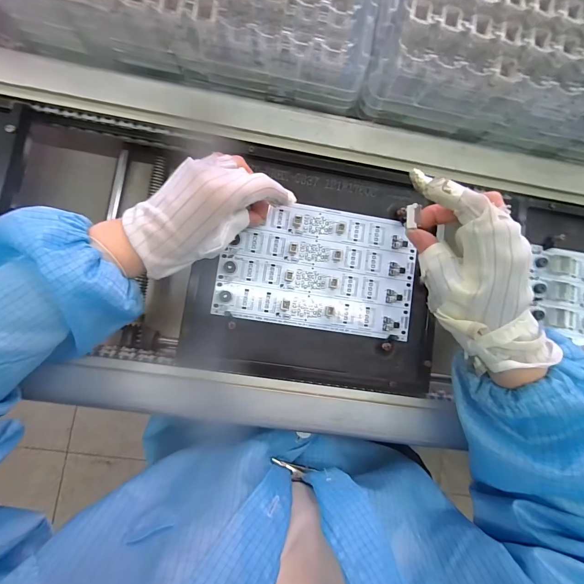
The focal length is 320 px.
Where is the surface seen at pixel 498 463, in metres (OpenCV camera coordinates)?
(0.166, 0.138, 0.258)

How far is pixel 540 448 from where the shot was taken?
0.252 meters

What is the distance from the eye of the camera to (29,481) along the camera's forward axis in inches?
37.04

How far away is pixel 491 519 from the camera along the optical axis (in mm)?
286

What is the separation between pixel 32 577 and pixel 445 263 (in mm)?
322

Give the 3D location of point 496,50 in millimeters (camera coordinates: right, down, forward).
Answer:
(194, -230, 298)

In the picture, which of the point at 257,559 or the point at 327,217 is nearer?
the point at 257,559

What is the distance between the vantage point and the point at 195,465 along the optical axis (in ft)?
0.988

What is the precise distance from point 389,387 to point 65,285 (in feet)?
0.976

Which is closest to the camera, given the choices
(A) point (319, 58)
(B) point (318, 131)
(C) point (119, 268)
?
(C) point (119, 268)

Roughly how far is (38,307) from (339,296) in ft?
0.848

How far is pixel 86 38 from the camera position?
306mm

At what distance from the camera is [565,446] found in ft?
0.792

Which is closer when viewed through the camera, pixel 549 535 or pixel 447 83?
pixel 549 535

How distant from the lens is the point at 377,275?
34.6 centimetres

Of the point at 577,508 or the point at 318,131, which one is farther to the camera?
the point at 318,131

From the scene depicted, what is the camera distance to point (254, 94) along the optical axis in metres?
0.332

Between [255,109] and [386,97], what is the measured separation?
13.6 cm

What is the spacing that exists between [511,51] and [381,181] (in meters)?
0.161

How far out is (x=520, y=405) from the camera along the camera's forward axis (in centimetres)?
24.0

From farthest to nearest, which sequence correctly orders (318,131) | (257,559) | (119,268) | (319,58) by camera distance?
1. (318,131)
2. (319,58)
3. (119,268)
4. (257,559)

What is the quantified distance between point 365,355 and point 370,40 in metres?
0.307

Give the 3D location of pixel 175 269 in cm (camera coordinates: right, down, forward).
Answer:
(-10.1, -2.0, 27.3)
